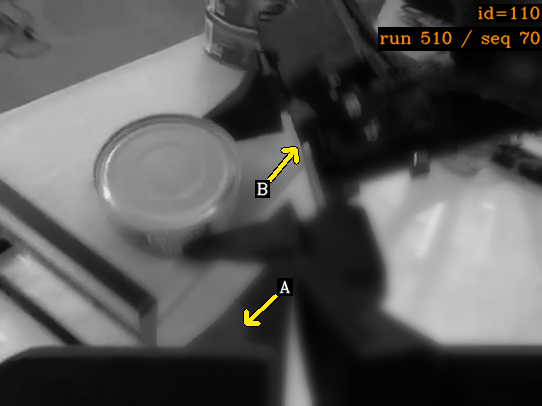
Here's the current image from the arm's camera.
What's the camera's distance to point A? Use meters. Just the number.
0.065
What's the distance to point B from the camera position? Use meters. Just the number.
0.297
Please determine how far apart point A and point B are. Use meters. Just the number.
0.242
